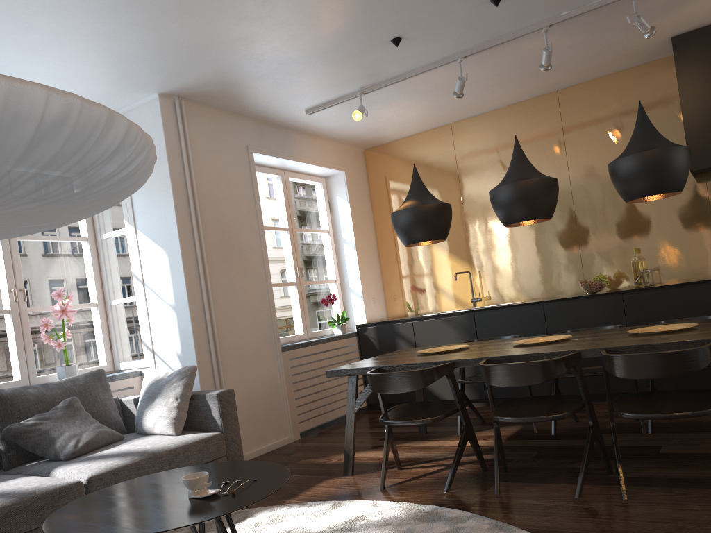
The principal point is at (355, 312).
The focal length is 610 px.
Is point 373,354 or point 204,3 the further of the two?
point 373,354

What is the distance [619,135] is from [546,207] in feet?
7.92

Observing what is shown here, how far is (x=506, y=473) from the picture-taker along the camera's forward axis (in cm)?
346

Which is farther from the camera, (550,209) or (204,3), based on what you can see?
(550,209)

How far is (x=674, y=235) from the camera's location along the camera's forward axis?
5268 mm

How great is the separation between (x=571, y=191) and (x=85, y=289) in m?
50.3

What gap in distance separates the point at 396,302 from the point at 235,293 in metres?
2.37

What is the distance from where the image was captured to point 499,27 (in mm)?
4148

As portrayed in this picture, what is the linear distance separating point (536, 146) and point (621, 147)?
0.75 metres

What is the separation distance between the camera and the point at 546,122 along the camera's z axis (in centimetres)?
576

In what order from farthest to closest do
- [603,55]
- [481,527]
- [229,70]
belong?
1. [603,55]
2. [229,70]
3. [481,527]

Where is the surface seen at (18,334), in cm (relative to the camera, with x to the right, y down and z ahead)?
(-238, 16, 434)

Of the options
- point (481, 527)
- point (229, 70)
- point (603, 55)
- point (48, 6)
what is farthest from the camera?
point (603, 55)

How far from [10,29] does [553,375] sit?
336cm

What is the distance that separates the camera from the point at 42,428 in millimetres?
3524

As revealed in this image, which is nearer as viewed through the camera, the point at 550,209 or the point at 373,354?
the point at 550,209

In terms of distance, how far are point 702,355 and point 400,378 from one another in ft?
4.69

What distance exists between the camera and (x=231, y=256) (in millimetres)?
4874

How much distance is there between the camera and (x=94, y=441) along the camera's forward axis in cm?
354

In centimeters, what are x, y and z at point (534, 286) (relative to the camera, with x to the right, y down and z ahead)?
(174, -25, 594)

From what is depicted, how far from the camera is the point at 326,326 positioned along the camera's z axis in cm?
5290

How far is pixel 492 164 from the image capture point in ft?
19.9

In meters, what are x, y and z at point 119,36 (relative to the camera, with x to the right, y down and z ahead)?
(-1.36, -1.59, 3.54)
